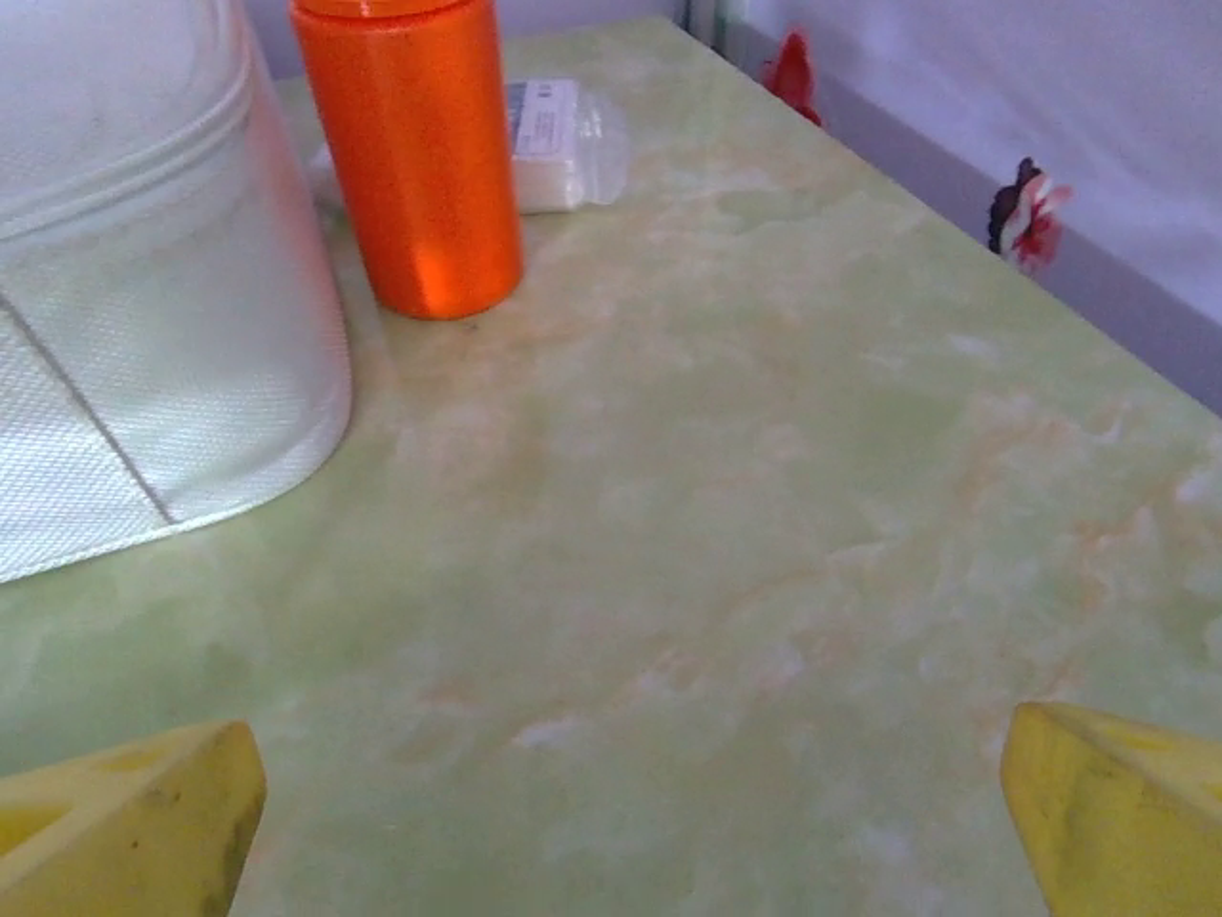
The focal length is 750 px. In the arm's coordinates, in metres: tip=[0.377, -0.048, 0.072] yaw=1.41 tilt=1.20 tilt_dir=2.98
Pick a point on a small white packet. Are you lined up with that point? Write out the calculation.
Small white packet: at (556, 144)
Spot straight below the gripper: (635, 882)
Offset right in the picture: about -0.023 m
Offset up in the picture: about 0.238 m
Picture right, in the arm's axes = (cos(yaw), sin(yaw)) = (cos(1.41), sin(1.41)) = (0.160, 0.987)
Picture up, in the arm's axes = (-sin(yaw), cos(yaw)) = (-0.987, 0.160)
Move = offset right * picture right + offset up * picture up = -0.023 * (0.160, 0.987) + 0.238 * (-0.987, 0.160) = (-0.239, 0.015) m
Target = tip + move = (0.377, -0.048) + (-0.239, 0.015) = (0.138, -0.033) m
Length of the move = sqrt((-0.239)^2 + 0.015^2) = 0.239 m
Lined up (within 0.02 m)? 0.239 >= 0.02, so no
